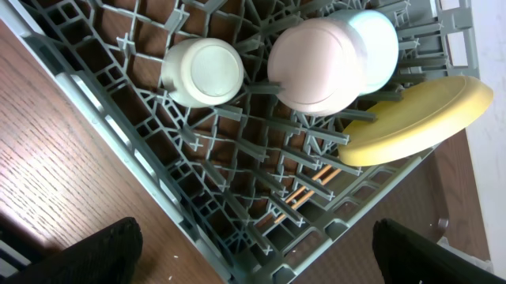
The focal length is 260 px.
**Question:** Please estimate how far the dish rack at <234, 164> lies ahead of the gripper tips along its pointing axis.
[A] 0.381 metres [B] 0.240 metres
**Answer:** B

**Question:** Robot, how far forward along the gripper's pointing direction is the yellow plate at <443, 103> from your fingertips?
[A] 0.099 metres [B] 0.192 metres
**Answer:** B

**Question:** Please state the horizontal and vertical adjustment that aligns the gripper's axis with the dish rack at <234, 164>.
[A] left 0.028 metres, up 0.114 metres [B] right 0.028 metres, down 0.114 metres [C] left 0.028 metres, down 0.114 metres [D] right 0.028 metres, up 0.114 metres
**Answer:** C

